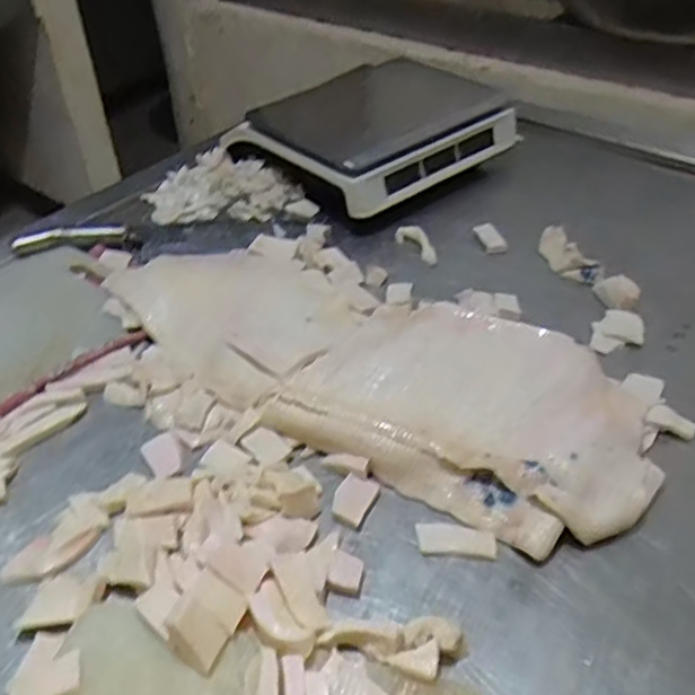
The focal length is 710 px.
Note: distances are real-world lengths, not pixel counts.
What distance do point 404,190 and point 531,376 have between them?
36.1 cm

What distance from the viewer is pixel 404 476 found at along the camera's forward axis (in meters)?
0.609

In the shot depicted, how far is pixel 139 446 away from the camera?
2.135ft

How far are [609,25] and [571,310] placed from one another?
88.3 centimetres

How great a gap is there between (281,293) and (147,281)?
15.6 cm

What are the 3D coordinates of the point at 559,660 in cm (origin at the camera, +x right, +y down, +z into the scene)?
(15.1, 22.3, 50.2)

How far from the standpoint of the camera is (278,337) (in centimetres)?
70.4

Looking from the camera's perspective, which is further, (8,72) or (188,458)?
(8,72)

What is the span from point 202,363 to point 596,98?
1.196m

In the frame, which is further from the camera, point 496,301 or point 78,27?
point 78,27

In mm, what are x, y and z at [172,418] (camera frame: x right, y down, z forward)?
(-166, 67, 667)

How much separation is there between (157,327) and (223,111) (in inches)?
59.34

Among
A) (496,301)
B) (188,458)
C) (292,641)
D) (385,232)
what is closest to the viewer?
(292,641)

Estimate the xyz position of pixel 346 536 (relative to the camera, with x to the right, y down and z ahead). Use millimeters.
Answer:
(0, 155, 580)

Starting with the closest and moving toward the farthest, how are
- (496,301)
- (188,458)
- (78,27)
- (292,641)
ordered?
(292,641) < (188,458) < (496,301) < (78,27)

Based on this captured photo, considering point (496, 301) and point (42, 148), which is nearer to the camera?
point (496, 301)

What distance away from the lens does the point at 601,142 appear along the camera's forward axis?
3.489ft

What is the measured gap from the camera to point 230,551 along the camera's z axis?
520 millimetres

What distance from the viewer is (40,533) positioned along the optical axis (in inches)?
22.67

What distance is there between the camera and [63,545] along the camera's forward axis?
56.1 centimetres

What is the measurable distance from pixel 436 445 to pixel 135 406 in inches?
11.62

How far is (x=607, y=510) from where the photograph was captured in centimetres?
56.2

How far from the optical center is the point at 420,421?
620 mm
